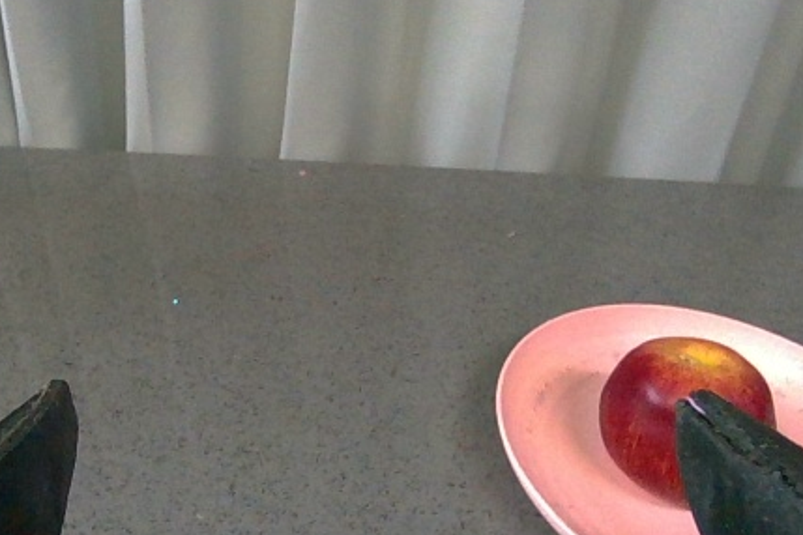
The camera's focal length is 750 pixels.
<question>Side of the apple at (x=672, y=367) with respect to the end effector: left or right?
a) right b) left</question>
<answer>a) right</answer>
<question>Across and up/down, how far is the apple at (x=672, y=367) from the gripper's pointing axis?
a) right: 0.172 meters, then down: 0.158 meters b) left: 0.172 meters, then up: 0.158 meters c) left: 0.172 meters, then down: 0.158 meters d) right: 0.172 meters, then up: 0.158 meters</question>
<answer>a) right: 0.172 meters, then down: 0.158 meters</answer>
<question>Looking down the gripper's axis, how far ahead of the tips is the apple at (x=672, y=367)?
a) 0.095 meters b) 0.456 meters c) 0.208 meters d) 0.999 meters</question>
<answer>c) 0.208 meters</answer>
